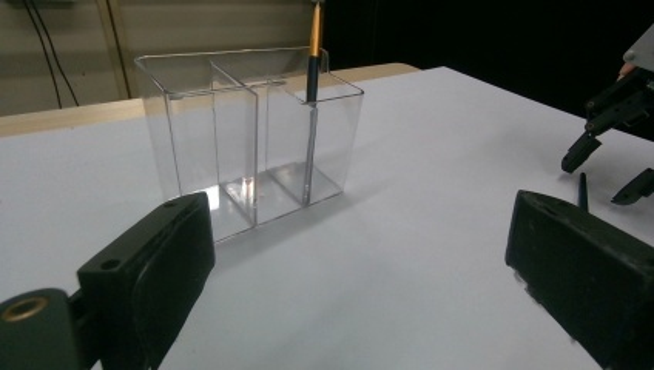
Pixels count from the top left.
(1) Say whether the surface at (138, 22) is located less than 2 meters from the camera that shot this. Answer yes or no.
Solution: yes
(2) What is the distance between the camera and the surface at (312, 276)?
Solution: roughly 0.204 meters
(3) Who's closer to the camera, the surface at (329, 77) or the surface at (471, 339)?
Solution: the surface at (471, 339)
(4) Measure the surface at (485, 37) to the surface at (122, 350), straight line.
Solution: roughly 1.389 meters
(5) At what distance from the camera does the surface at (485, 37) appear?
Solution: roughly 1.184 meters
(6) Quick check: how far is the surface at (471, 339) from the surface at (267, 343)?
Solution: roughly 0.111 meters
